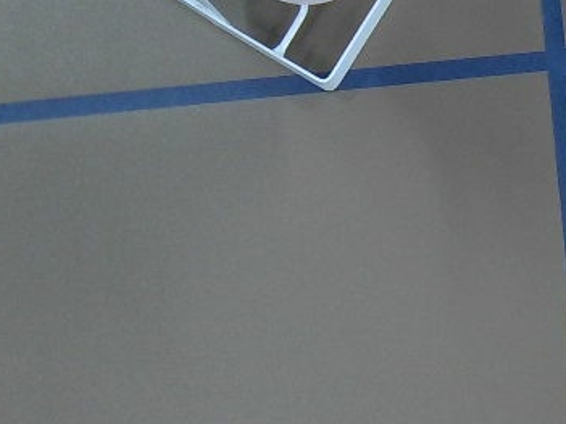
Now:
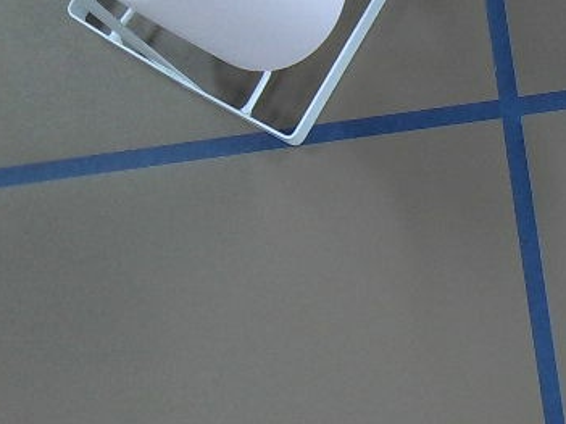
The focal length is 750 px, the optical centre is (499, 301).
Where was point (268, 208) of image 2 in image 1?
[298, 156]
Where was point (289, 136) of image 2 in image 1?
[323, 80]
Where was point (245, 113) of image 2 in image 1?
[278, 53]
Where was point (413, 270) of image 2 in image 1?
[448, 227]
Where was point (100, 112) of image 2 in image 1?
[125, 46]
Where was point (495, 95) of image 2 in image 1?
[542, 47]
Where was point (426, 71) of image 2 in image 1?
[470, 18]
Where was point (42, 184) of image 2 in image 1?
[62, 120]
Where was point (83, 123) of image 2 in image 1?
[106, 57]
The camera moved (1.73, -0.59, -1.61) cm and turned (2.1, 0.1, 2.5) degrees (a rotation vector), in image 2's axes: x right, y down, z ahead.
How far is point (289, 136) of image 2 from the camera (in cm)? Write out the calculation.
In image 1: (323, 80)
Lens distortion: small
Without the rotation = (323, 80) rotated by (-2.1, -0.1, -2.5) degrees = (315, 117)
Disparity in x = 315 - 289 = 26 px
Pixels from centre = 315 - 499 = -184 px
Depth = (focal length * move right - pixels from centre * move ahead) / disparity = (750 * 1.73 - (-184) * (-1.61)) / 26 = (1297.5 - 296.24) / 26 = 1001.26 / 26 = 38.5 cm
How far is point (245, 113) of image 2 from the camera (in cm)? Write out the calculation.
In image 1: (278, 53)
Lens distortion: small
Without the rotation = (278, 53) rotated by (-2.1, -0.1, -2.5) degrees = (269, 93)
Disparity in x = 269 - 245 = 24 px
Pixels from centre = 269 - 499 = -230 px
Depth = (focal length * move right - pixels from centre * move ahead) / disparity = (750 * 1.73 - (-230) * (-1.61)) / 24 = (1297.5 - 370.3) / 24 = 927.2 / 24 = 38.6 cm
